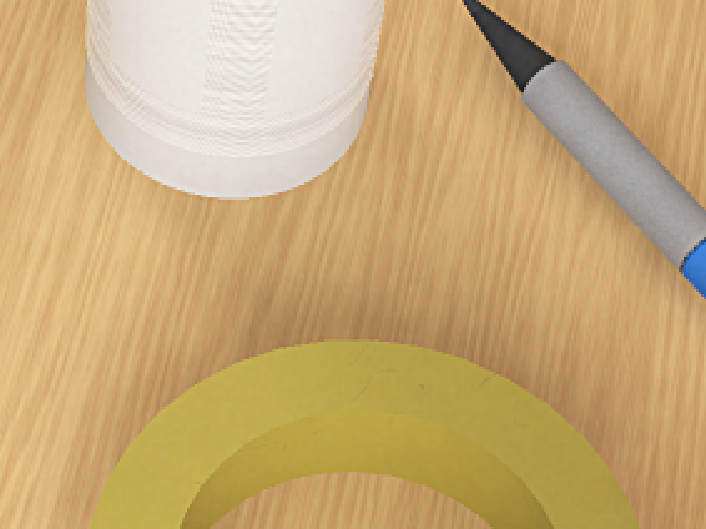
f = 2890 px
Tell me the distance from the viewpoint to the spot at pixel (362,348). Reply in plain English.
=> About 57.5 centimetres.
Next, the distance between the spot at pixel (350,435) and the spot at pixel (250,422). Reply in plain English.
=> It's about 2.3 centimetres.
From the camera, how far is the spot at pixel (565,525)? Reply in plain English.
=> 55.6 centimetres or so.
